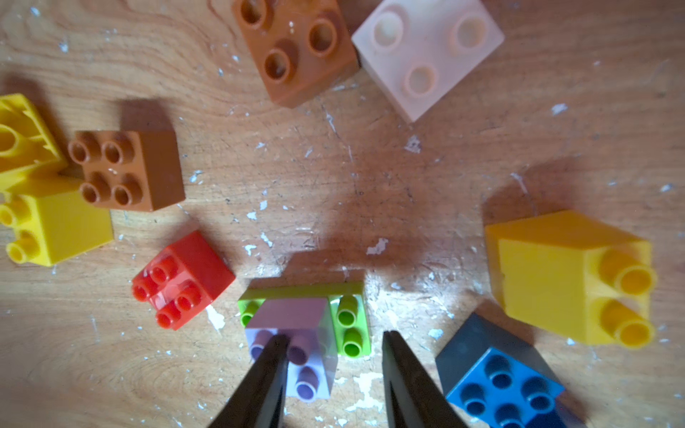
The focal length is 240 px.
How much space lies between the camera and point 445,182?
9.8cm

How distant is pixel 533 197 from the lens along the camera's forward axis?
0.09 meters

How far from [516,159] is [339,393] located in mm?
142

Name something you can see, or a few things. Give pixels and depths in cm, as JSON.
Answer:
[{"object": "lilac brick", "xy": [293, 315], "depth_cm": 10.0}, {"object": "lime plate", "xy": [350, 322], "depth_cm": 10.6}]

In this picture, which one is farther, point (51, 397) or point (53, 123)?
point (51, 397)

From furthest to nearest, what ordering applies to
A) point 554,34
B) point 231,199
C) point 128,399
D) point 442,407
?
point 128,399 → point 231,199 → point 554,34 → point 442,407

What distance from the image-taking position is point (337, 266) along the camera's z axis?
0.383 ft

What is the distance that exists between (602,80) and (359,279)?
0.11 metres

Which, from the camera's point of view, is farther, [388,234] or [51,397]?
[51,397]

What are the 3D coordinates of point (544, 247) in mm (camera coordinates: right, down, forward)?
(68, 12, 78)

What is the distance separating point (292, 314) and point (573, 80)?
131 mm

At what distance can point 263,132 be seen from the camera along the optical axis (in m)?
0.11

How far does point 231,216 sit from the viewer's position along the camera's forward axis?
0.393ft

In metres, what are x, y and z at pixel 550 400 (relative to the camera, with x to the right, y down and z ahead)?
(0.082, 0.068, 0.092)

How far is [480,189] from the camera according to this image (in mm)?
97

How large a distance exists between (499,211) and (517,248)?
18 millimetres

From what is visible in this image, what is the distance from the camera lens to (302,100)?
95 millimetres

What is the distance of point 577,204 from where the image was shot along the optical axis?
93 mm
